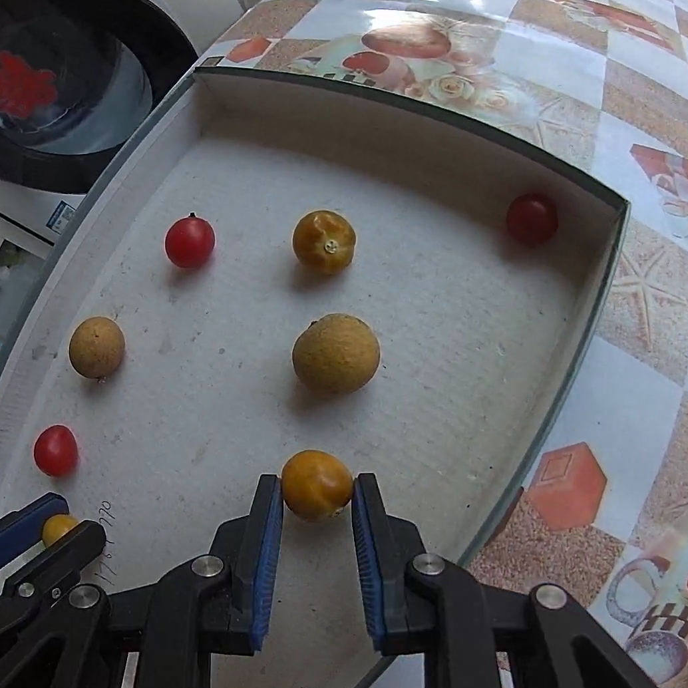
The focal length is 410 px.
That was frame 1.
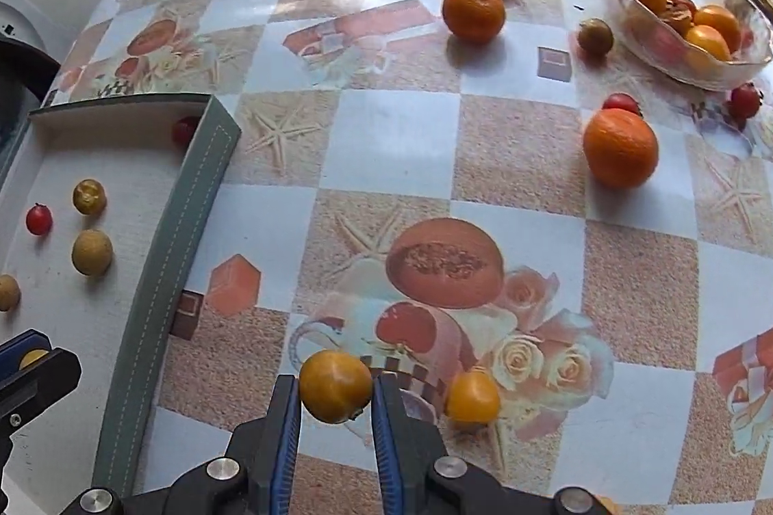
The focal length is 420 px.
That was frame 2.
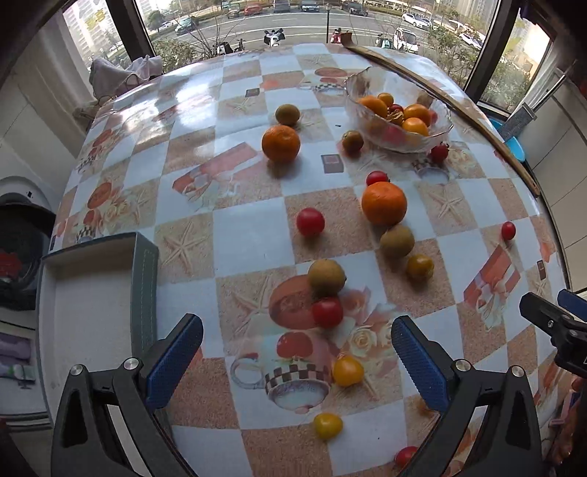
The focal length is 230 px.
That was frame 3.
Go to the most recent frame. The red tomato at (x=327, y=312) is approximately 21 millimetres in width.
